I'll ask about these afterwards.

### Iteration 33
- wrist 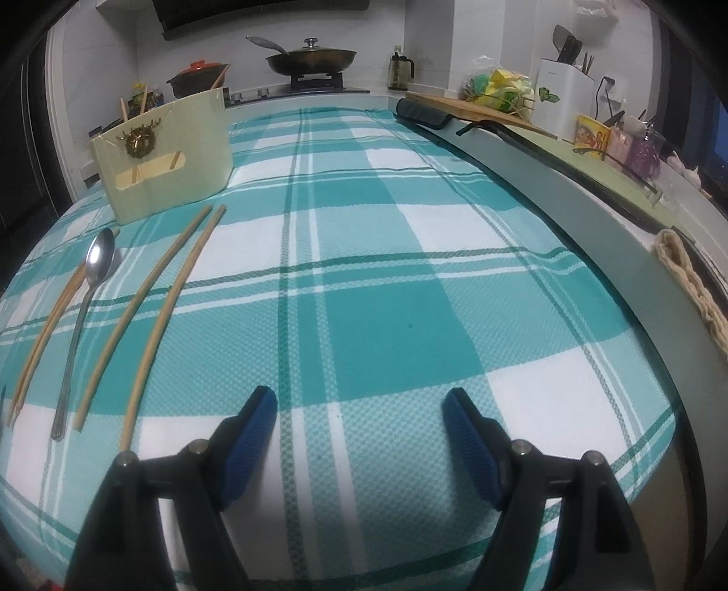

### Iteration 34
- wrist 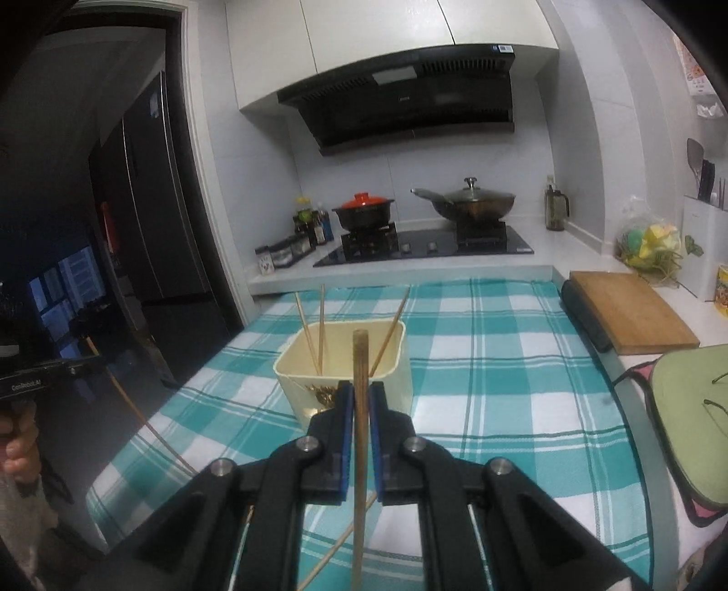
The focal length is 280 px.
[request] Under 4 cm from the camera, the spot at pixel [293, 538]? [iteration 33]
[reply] no
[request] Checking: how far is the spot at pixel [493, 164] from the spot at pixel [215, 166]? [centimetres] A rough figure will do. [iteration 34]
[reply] It comes to 114 cm.
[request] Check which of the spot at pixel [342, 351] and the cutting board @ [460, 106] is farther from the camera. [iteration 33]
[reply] Probably the cutting board @ [460, 106].
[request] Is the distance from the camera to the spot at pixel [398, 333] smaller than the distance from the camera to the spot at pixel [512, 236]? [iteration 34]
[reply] yes
